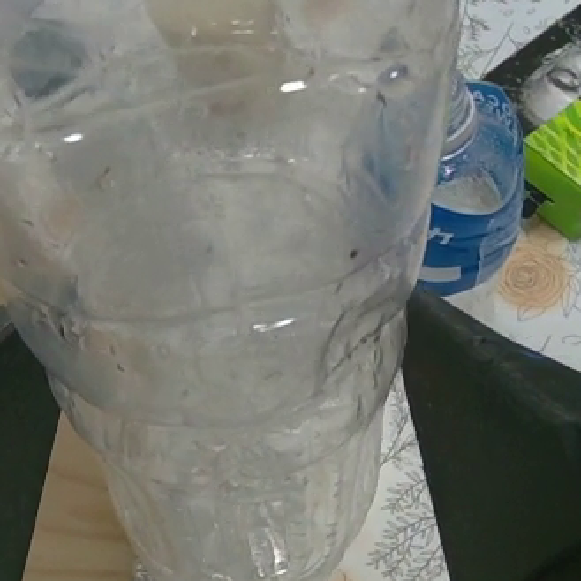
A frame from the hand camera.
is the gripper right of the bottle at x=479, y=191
No.

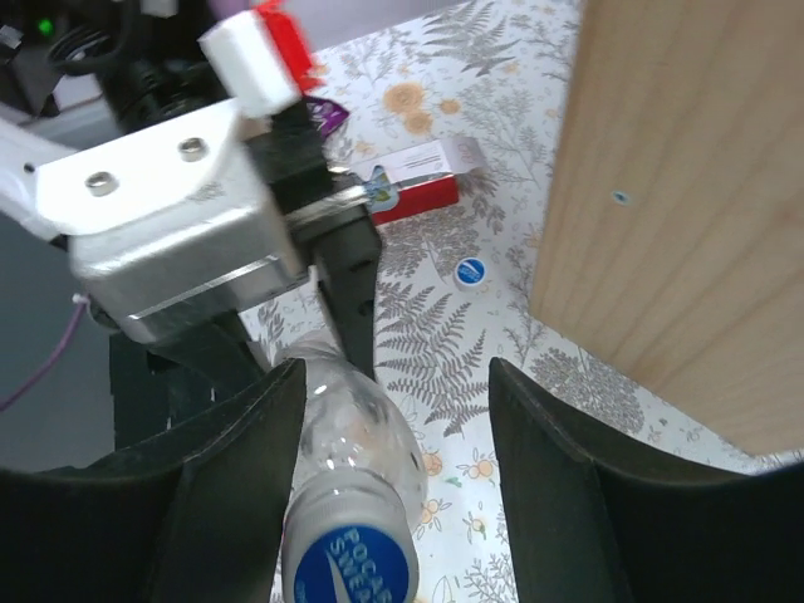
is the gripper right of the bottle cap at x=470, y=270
No.

